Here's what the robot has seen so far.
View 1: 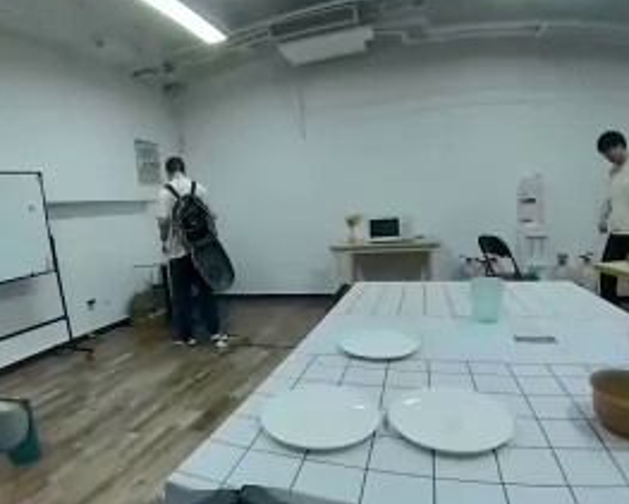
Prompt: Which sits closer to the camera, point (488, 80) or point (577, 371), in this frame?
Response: point (577, 371)

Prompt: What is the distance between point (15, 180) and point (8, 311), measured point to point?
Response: 3.6 feet

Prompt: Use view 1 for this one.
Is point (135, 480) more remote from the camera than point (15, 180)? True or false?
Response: false

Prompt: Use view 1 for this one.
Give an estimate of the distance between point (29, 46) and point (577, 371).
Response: 13.8 feet

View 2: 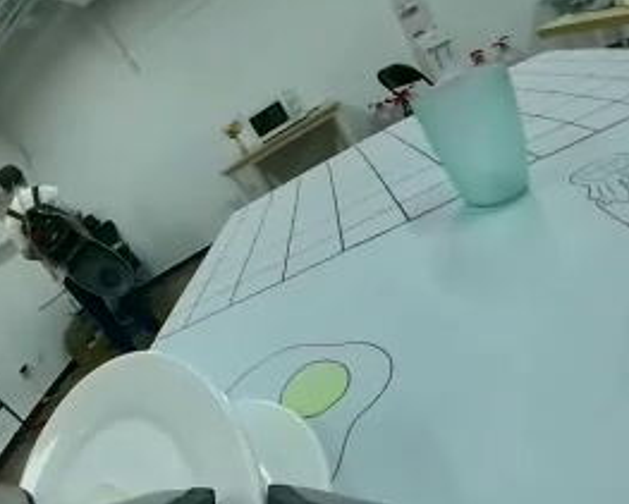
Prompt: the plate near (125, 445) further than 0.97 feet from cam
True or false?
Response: false

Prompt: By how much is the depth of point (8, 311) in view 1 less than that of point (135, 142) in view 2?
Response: 4.0 feet

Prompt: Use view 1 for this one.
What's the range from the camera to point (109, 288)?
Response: 11.3 feet

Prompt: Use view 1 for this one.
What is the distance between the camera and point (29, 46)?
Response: 8.4 feet

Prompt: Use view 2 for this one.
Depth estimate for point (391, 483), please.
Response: 0.4 feet

